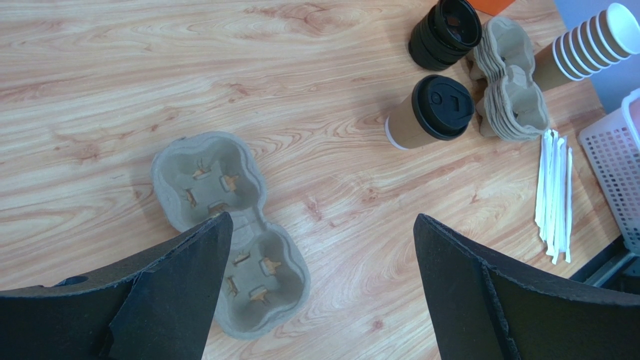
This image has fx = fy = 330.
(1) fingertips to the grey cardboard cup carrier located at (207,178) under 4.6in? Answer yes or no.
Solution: No.
